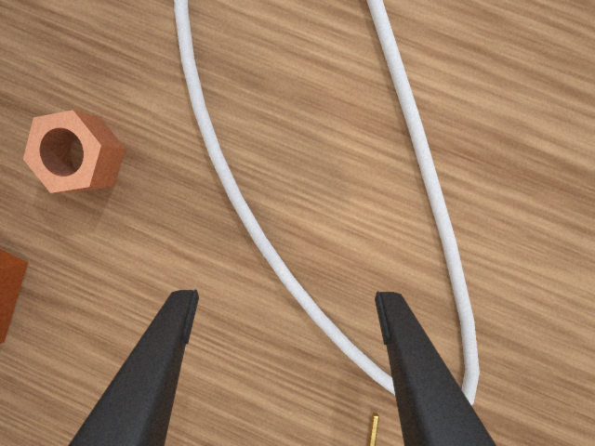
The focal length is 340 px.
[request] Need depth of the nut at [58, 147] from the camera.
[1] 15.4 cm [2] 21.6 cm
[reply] 1
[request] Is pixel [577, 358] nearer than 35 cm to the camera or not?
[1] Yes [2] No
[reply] 1
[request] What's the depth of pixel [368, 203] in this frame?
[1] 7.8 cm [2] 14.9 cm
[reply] 2
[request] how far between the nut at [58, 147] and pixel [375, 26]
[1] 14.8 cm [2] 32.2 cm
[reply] 1
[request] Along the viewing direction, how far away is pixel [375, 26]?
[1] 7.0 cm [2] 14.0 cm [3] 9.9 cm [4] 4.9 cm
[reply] 2
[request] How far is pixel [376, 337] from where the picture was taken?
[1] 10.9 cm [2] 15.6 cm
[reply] 2
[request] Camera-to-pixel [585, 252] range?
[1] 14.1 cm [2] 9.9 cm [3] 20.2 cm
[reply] 1
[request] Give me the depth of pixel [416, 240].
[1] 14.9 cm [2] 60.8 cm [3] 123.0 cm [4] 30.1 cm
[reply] 1
